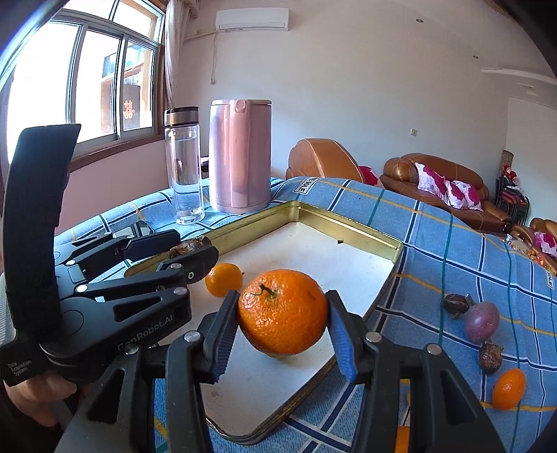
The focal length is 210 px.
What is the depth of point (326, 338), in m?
0.18
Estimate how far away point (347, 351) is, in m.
0.07
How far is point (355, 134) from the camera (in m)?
2.21
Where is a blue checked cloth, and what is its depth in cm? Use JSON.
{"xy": [445, 257], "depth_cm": 28.5}
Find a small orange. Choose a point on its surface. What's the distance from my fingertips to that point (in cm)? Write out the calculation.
Where the fingertips would meet: at (282, 298), depth ≈ 12.9 cm
Small orange: at (283, 308), depth ≈ 9.2 cm
Forward = object depth - fingertip depth = 9.2 - 12.9 = -3.7 cm
Right of the fingertips ≈ 0.0 cm
Down from the fingertips ≈ -0.6 cm
Straight-line distance = sqrt(forward^2 + right^2 + down^2) = sqrt((-3.7)^2 + 0.0^2 + (-0.6)^2) = 3.7 cm
